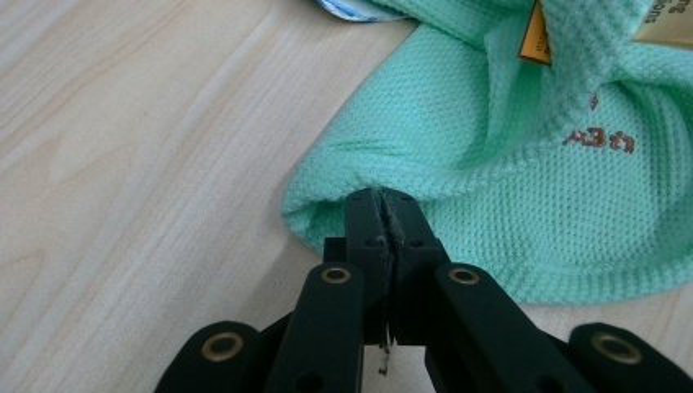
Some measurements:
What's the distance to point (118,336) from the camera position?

about 4.1 inches

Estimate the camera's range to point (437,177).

about 3.9 inches

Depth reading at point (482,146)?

about 4.7 inches

